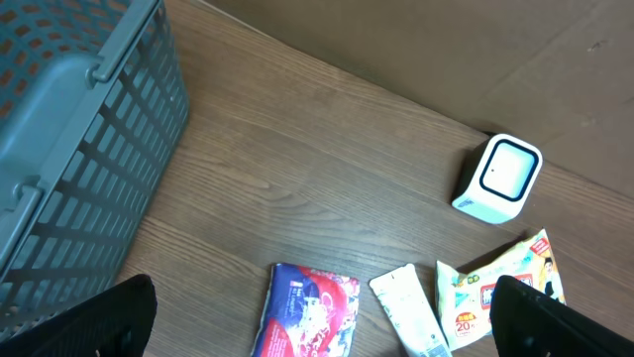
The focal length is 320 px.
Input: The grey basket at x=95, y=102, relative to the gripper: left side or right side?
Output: In this image, the grey basket sits on the gripper's left.
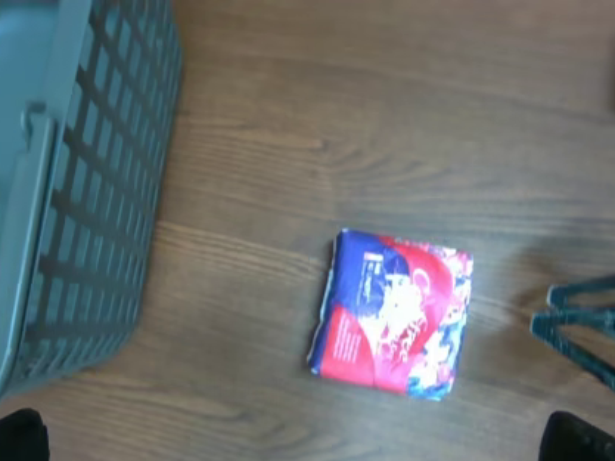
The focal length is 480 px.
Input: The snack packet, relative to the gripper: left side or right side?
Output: In this image, the snack packet sits on the gripper's right.
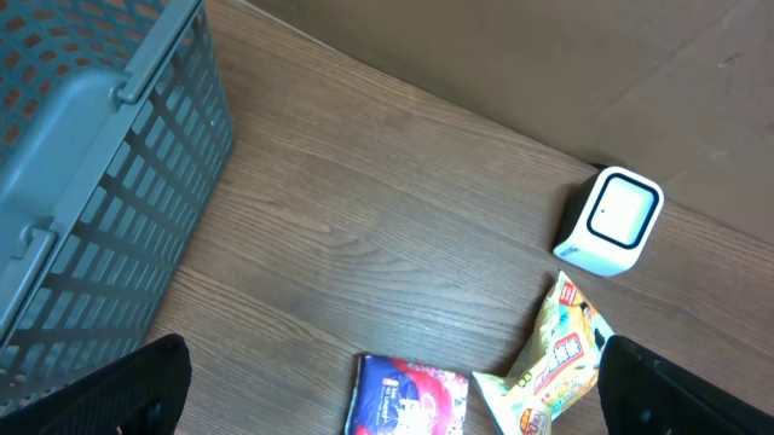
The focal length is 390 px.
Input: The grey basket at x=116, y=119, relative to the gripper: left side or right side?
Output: In this image, the grey basket sits on the gripper's left.
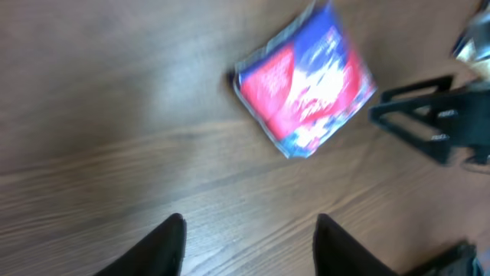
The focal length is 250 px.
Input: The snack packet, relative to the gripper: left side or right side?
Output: In this image, the snack packet sits on the gripper's right.
